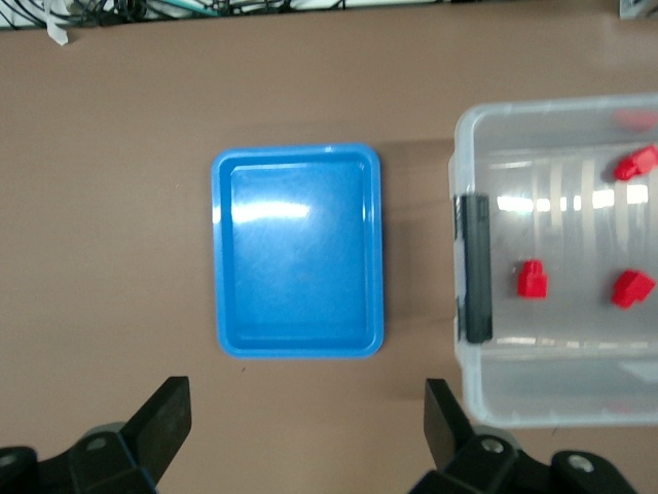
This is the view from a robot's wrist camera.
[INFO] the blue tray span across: 26.2 cm
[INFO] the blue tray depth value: 64.8 cm
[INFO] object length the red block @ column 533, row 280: 5.7 cm
